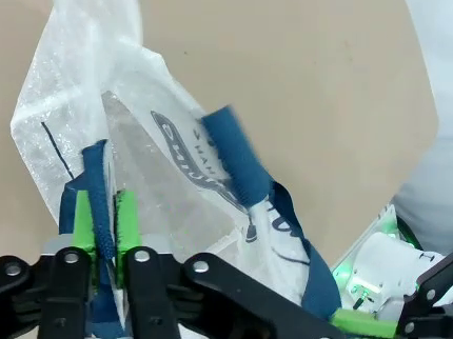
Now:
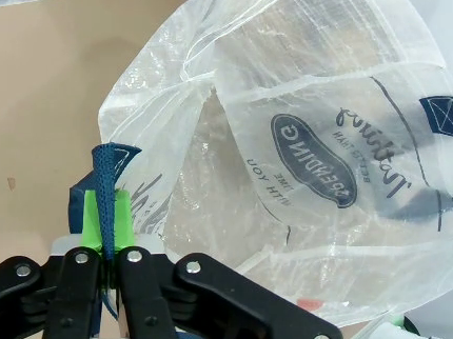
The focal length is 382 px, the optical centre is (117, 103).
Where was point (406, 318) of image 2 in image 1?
[398, 218]
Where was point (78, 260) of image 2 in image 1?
on the gripper
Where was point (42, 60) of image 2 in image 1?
out of view
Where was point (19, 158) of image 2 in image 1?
out of view
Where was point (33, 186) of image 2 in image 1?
out of view
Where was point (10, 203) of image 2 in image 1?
out of view
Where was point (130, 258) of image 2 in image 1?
on the gripper
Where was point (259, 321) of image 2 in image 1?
on the gripper
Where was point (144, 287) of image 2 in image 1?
on the gripper
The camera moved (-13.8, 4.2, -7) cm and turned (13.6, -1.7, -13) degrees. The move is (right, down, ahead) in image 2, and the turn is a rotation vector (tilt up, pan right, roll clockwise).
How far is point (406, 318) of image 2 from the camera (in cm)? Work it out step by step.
In image 1: (398, 218)
Lens distortion: too large to triangulate
Estimated depth: about 67.8 cm
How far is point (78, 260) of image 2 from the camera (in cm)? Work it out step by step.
In image 1: it moves with the camera, so can't triangulate
Estimated depth: about 10.1 cm
